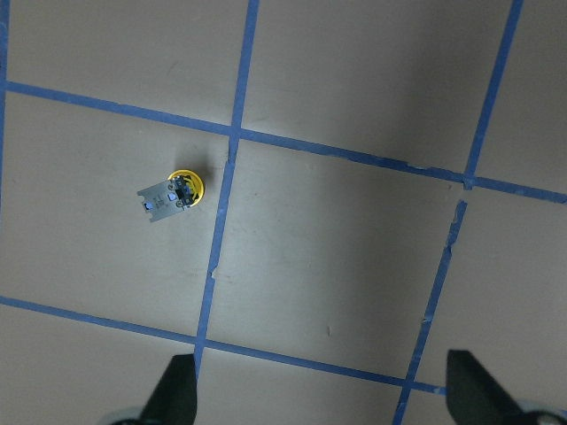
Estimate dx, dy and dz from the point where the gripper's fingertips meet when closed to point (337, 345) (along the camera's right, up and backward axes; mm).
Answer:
(42, -84, -276)

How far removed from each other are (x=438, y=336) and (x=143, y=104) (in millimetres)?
378

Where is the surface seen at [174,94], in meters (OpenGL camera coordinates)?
(-0.106, 0.111, -0.386)

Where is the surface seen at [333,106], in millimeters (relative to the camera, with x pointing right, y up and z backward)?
(43, 98, -383)

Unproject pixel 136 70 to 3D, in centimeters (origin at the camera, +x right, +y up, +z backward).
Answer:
(-14.1, 13.2, -38.3)

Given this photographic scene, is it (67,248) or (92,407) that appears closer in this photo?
(67,248)

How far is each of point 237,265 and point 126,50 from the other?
23.1 centimetres

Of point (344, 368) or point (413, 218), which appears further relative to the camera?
point (344, 368)

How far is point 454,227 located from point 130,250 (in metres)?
0.327

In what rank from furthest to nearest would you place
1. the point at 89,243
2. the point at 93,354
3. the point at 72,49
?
the point at 93,354 > the point at 89,243 > the point at 72,49

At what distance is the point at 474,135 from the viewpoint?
384 mm

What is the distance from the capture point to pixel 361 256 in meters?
0.414

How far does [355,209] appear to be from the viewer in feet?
1.325

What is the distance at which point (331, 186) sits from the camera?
1.312ft

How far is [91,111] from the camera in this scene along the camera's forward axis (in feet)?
1.289

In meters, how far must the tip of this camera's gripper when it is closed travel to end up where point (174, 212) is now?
0.252

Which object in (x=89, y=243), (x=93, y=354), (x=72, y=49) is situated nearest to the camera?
(x=72, y=49)

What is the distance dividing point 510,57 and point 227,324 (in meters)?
0.377

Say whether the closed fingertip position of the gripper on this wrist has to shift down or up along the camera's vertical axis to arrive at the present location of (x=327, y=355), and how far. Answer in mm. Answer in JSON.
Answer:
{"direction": "down", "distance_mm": 96}

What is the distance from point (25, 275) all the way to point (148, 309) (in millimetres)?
135

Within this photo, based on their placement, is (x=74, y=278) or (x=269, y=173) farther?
(x=74, y=278)

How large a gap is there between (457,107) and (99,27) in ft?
1.110

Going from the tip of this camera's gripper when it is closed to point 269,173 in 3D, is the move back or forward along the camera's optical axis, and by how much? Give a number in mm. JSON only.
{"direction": "forward", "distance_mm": 239}

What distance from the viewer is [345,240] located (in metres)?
0.411

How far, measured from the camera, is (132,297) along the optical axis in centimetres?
43.3

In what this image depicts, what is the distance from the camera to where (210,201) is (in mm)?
407

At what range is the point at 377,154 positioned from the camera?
0.392 m
